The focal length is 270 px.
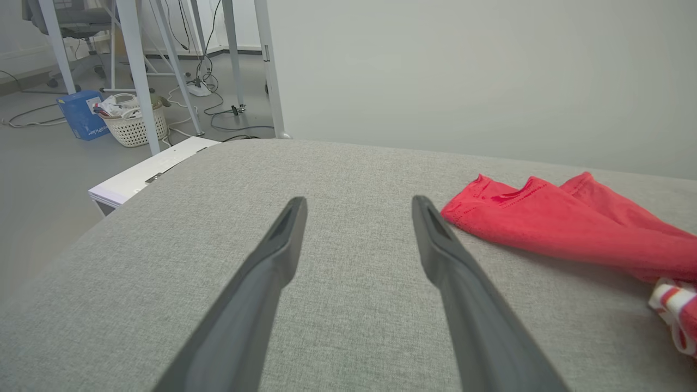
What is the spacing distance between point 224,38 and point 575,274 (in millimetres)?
3267

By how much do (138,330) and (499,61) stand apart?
638 millimetres

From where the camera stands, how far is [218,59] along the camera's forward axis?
2.646 metres

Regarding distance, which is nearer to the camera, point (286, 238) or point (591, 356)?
point (286, 238)

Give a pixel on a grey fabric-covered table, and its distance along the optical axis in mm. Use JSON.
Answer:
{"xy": [348, 163], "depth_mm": 357}

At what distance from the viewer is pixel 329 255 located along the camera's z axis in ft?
0.743

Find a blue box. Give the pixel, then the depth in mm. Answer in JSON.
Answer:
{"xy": [82, 114], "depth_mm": 1158}

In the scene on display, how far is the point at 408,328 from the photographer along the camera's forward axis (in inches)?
6.99

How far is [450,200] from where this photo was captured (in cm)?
28.5

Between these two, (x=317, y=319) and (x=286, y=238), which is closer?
(x=286, y=238)

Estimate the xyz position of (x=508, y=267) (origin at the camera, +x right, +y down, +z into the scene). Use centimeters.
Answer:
(13.0, 6.6, 21.4)

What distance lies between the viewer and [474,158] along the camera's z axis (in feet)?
1.253

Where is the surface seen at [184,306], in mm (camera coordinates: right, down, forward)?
(-121, 88, 193)

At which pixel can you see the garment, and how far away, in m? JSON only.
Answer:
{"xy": [567, 228], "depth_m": 0.224}

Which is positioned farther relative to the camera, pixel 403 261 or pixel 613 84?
pixel 613 84

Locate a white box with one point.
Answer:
(147, 177)

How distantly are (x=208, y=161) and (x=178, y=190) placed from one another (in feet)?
0.240

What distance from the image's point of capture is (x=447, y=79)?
539 millimetres

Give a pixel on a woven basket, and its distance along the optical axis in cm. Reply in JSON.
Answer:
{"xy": [133, 122], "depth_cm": 111.0}

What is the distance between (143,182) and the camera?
2.141 feet

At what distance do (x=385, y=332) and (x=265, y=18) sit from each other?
24.62 inches

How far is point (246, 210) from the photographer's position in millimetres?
278
